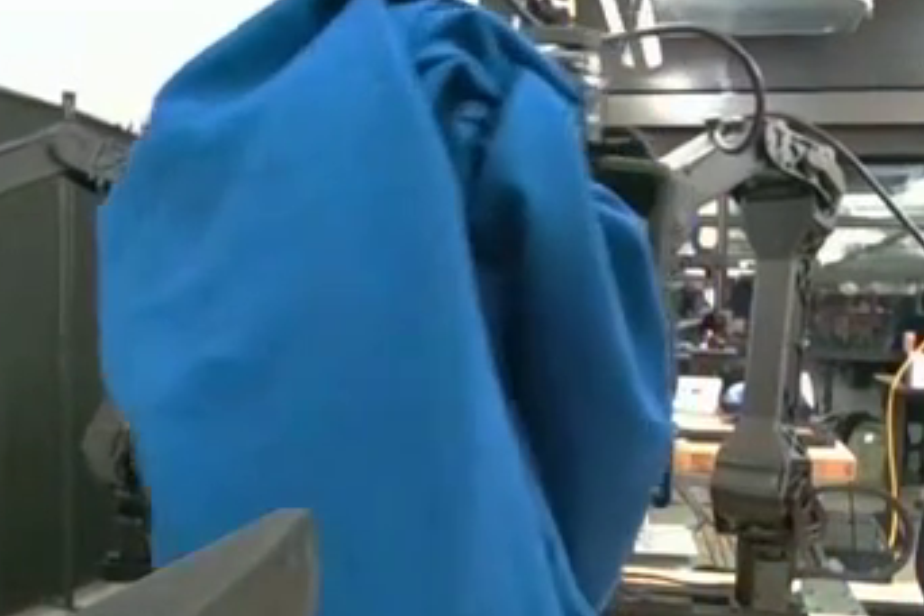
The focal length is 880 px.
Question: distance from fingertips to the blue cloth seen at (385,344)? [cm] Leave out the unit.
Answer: 7.2

